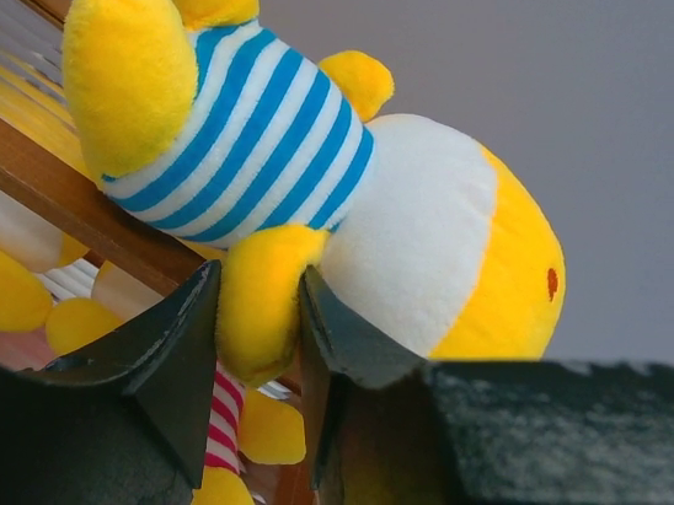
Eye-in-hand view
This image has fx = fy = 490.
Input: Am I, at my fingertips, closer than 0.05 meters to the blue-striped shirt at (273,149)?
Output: yes
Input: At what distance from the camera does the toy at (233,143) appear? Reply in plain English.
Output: 0.131 meters, roughly.
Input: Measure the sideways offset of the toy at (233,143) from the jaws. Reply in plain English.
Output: I'd say 0.007 meters left.
